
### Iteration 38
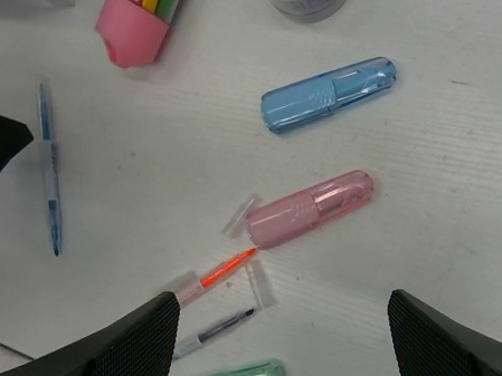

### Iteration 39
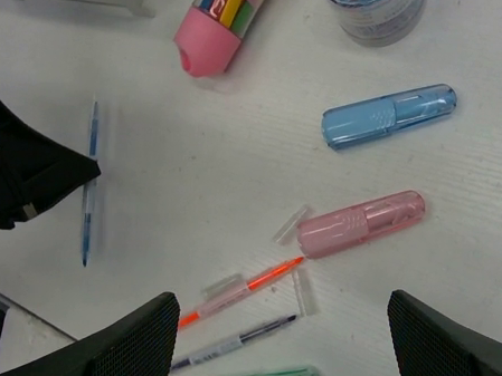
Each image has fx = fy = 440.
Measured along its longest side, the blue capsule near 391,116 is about 8.5 centimetres.
